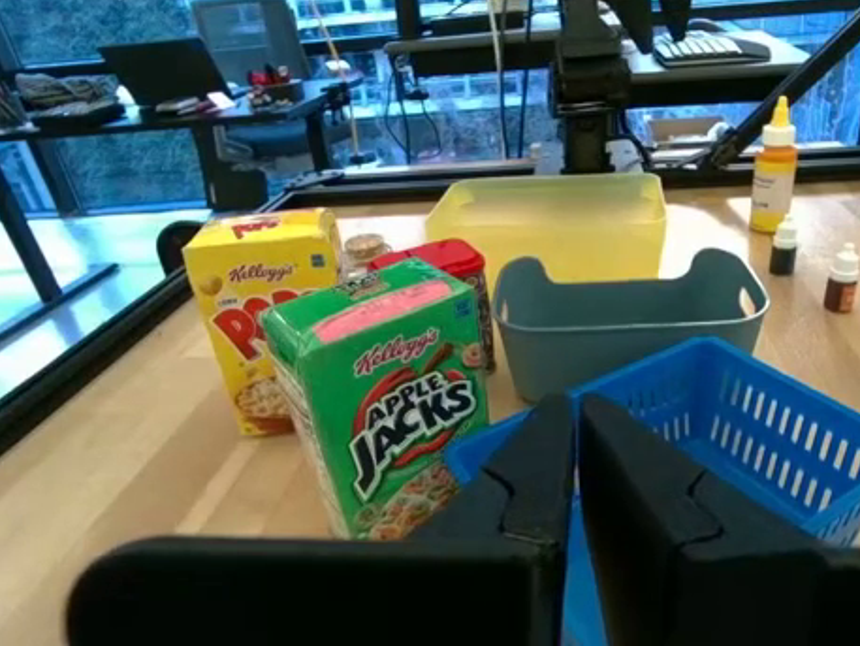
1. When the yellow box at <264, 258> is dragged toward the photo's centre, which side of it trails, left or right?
left
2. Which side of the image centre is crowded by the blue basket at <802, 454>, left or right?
right
